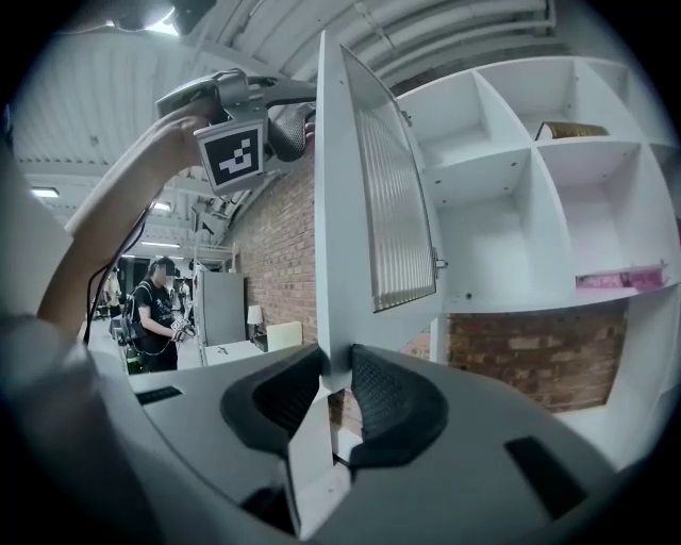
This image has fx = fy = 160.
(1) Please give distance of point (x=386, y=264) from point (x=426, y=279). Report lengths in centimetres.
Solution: 11.1cm
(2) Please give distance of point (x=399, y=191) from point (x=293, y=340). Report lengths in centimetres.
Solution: 113.4cm
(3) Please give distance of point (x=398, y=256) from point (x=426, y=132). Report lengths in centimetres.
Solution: 66.1cm
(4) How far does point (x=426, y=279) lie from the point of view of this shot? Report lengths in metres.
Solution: 0.216m
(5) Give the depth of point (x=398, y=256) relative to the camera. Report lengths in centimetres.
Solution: 15.9cm
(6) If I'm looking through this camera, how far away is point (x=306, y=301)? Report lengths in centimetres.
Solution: 109.4cm
